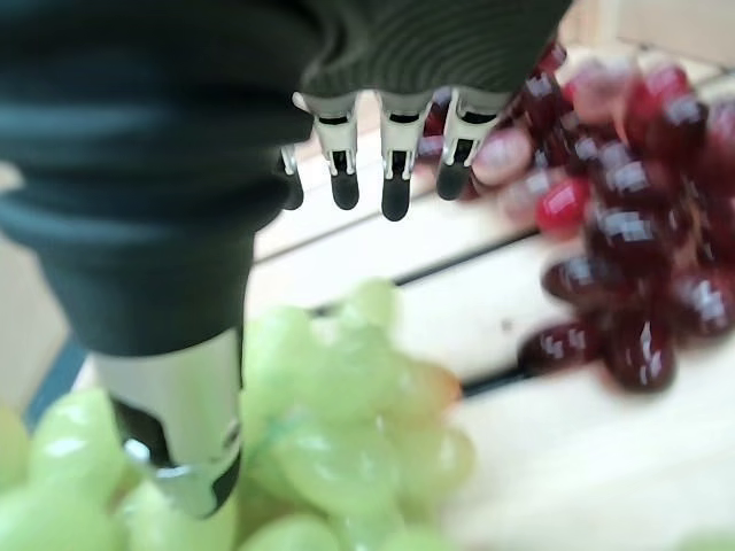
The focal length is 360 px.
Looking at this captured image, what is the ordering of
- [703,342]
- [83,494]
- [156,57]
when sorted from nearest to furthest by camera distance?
[156,57], [83,494], [703,342]

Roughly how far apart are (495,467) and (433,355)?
65 mm

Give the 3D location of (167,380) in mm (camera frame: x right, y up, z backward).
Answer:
(-32, -16, -65)

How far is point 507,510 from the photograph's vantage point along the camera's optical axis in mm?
144

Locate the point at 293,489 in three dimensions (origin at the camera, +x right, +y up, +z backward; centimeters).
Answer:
(-1.7, -6.1, -11.4)

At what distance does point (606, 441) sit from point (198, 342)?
0.540 feet

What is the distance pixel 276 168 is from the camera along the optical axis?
6.0cm

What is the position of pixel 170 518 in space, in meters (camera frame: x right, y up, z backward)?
(-0.049, -0.062, -0.101)

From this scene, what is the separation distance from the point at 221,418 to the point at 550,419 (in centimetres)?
14.8

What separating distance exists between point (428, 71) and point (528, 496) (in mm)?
154

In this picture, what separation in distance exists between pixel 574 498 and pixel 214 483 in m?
0.13

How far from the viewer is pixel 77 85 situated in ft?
0.13

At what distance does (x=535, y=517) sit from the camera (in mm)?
139

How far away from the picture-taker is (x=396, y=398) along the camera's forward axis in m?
0.13

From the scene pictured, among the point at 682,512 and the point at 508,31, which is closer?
the point at 508,31

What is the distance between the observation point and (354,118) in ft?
0.44

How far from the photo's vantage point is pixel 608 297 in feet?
0.56

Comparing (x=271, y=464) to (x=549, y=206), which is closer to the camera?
(x=271, y=464)

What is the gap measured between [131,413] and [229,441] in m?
0.02

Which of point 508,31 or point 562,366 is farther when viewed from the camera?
point 562,366

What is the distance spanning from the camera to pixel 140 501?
10.9 centimetres

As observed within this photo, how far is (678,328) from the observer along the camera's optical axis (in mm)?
159

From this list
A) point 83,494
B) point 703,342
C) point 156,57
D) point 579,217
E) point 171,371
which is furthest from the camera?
point 579,217
